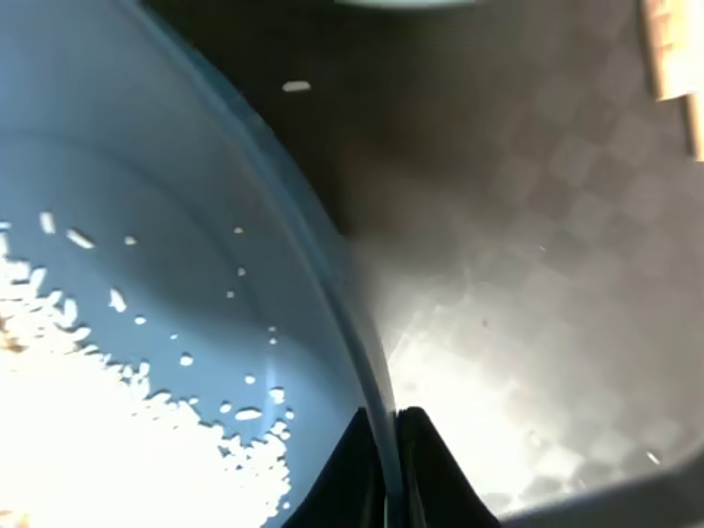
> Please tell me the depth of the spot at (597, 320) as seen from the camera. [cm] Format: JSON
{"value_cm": 14.6}
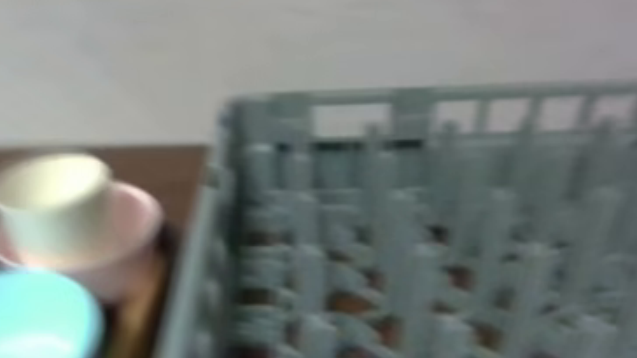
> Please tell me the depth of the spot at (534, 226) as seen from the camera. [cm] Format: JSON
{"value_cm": 45.2}
